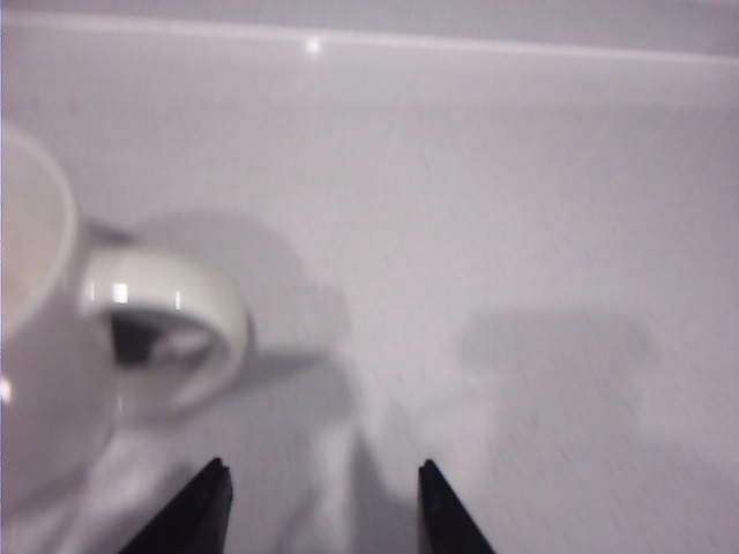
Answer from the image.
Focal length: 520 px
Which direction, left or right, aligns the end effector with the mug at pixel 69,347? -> Left.
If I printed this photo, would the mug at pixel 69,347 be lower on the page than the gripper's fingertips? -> No.
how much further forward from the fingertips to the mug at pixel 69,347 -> 1.1 in.
